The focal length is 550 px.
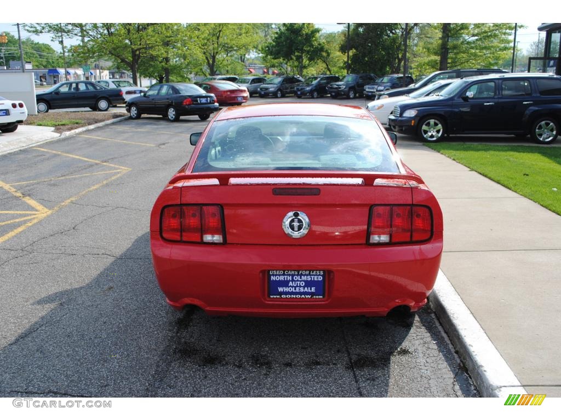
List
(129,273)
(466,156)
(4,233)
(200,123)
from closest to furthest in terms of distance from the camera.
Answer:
1. (129,273)
2. (4,233)
3. (466,156)
4. (200,123)

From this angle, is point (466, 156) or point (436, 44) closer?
point (466, 156)

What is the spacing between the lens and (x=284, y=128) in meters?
4.44

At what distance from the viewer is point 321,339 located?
396 centimetres

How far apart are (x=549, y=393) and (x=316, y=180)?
71.3 inches

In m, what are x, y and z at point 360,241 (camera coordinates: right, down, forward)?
(0.51, 0.20, 3.45)

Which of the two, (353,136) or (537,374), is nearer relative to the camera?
(537,374)

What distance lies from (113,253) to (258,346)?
8.59 ft

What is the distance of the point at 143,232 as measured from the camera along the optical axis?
6.62 meters

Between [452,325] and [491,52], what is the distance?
39668 mm

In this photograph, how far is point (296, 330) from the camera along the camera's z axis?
4105 millimetres

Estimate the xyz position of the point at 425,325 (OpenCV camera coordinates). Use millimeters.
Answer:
(1118, 894, 4207)

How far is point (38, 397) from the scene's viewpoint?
3172 millimetres

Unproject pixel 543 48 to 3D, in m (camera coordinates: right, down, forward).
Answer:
(11.15, -6.85, 23.16)

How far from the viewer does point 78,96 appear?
2698 centimetres

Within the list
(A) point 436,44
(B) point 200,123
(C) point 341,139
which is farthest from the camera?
(A) point 436,44

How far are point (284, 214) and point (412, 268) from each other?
883mm

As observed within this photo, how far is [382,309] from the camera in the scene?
11.6 feet

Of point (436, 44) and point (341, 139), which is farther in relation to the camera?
point (436, 44)

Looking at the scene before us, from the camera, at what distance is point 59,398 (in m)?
3.17

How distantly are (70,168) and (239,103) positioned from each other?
18513mm

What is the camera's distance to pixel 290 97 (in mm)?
43531

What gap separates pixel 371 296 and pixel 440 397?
71 centimetres
